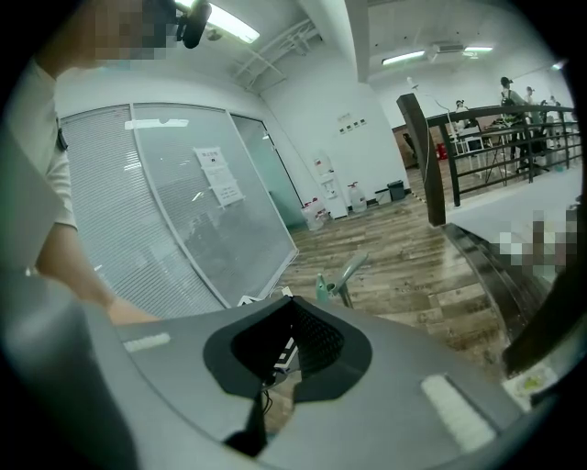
What is the distance between the camera and the broom at (350, 269), in m? A rough figure will do. Just the number.

0.3

farther from camera: pixel (172, 260) than pixel (354, 123)?

no

For this image, determine the depth of pixel (255, 211). Answer in m. A rough figure will do. Just the number.

1.7

Pixel (326, 141) — depth, in m? A rough figure will do. Just the number.

2.3

Would pixel (292, 121) be farther from the viewpoint than pixel (375, 284)?

yes

Please report the distance between the lens and pixel (246, 229). Answer in m. A rough figure will do. Just the number.

1.5

